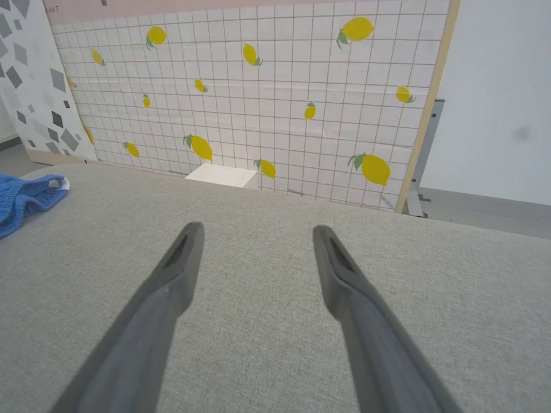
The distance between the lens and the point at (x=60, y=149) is 1261 millimeters.
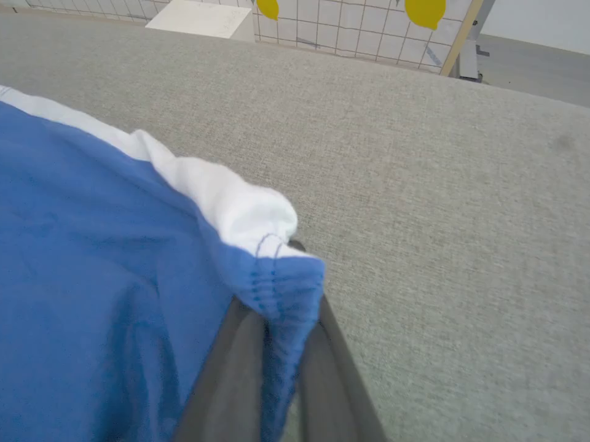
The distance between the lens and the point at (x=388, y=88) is 238 millimeters.
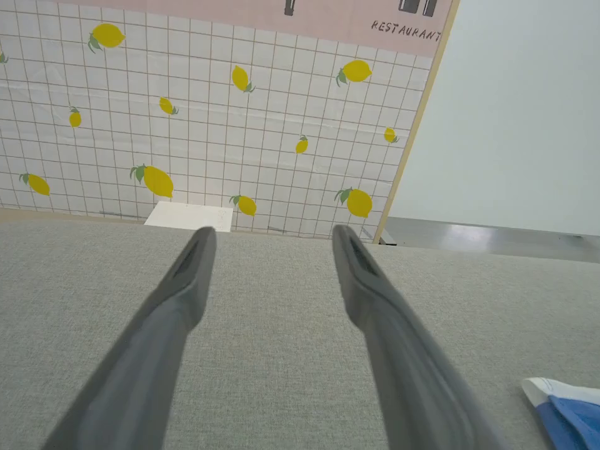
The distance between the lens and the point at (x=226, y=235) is 391 millimeters.
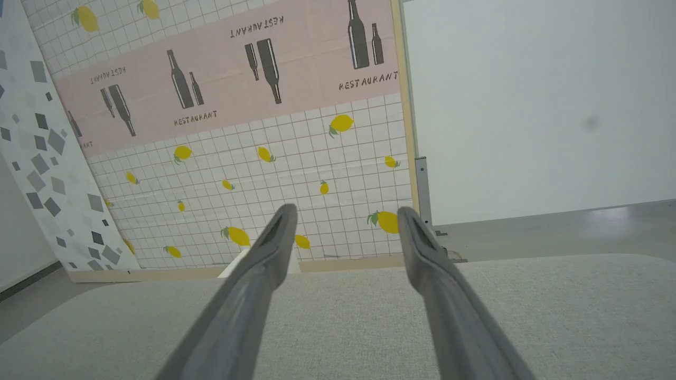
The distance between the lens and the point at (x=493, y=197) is 966 millimeters.
